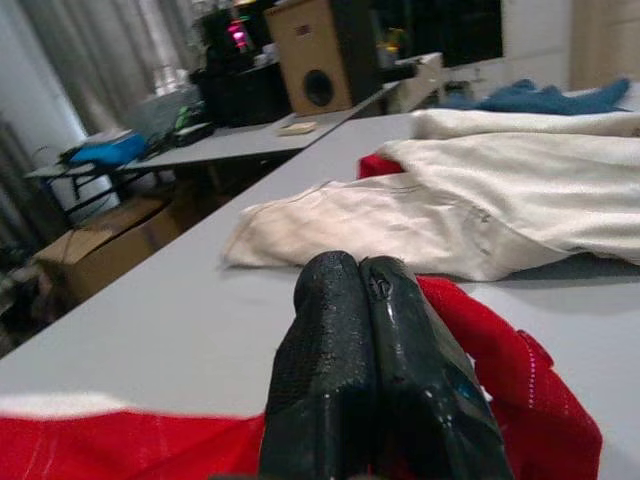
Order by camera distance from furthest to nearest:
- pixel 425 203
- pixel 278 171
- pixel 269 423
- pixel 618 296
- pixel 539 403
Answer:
pixel 278 171, pixel 425 203, pixel 618 296, pixel 539 403, pixel 269 423

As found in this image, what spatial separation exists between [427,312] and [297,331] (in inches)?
0.91

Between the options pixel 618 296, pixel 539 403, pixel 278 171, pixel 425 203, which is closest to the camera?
pixel 539 403

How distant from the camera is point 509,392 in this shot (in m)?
0.10

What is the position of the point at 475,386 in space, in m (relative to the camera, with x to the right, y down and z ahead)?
(0.024, 0.022, 0.062)

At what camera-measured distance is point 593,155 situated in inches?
14.90

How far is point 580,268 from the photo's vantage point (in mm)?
371

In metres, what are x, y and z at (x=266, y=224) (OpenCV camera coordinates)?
(-0.070, -0.025, 0.523)

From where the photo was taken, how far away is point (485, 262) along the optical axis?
38.9 centimetres

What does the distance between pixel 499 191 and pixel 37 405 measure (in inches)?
19.77

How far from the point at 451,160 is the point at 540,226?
13.4cm

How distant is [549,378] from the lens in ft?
0.34

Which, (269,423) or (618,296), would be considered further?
(618,296)

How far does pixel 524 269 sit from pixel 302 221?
0.26 meters

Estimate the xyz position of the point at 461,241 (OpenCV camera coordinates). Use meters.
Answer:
(0.139, -0.003, 0.401)

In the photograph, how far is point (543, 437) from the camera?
0.343 ft

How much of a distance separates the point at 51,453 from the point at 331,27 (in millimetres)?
1126

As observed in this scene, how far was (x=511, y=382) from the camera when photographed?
0.336ft

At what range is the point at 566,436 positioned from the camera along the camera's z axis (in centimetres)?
10.3

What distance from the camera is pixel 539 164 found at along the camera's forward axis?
40.3 centimetres

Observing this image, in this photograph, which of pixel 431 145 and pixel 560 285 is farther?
pixel 431 145

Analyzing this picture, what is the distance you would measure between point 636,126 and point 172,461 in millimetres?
547

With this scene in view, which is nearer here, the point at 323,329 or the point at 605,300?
the point at 323,329
